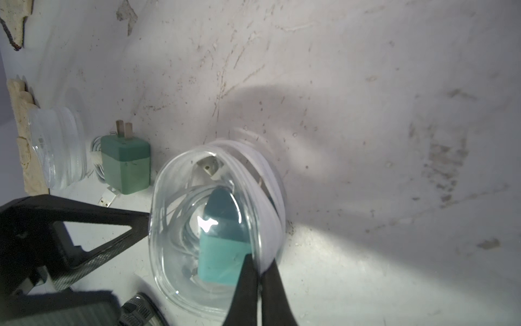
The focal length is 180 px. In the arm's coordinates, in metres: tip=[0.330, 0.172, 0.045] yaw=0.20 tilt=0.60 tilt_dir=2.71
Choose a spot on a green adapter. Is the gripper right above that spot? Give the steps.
Green adapter: pixel (125, 151)
Spot straight below the gripper: (281, 234)
Offset right in the image ≈ -0.138 m
Offset up in the image ≈ 0.048 m
Image right, in the arm's axes = (cos(yaw), sin(yaw)) = (cos(0.20), sin(0.20)) = (0.980, 0.199)
Image up, in the arm's axes = (-sin(yaw), cos(yaw)) = (-0.199, 0.980)
Move = offset right * image right + offset up * image up = -0.138 * (0.980, 0.199) + 0.048 * (-0.199, 0.980) = (-0.145, 0.020) m
New position = tip + move = (0.330, 0.172) + (-0.145, 0.020) = (0.185, 0.192) m
Length of the move = sqrt((-0.145)^2 + 0.020^2) = 0.146 m
Lined up (within 0.02 m)? 0.146 >= 0.02, so no
